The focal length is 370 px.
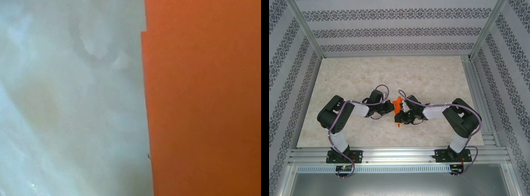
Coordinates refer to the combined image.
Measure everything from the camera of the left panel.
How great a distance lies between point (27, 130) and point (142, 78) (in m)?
0.058

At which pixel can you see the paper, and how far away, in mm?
(245, 43), 63 mm

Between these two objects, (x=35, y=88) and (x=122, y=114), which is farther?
(x=35, y=88)

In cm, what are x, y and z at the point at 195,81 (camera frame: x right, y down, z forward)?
(1.2, -0.3, 7.2)

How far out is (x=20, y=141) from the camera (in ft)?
0.420

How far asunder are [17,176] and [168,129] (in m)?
0.081

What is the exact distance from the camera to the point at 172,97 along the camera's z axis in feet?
0.251

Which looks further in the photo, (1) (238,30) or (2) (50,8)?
(2) (50,8)

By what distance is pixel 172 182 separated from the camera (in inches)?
3.26

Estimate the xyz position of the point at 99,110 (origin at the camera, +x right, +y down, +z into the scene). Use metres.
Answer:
(-0.008, 0.003, 0.094)

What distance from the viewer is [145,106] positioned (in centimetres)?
8.3

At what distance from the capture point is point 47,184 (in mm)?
123

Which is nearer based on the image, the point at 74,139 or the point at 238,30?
the point at 238,30

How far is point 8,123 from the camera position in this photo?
0.131m

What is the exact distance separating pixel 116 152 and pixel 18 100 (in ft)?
0.148

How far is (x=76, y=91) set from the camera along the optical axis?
0.098 meters

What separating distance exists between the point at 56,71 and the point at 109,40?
0.080 feet

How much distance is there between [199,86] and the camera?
0.235 ft
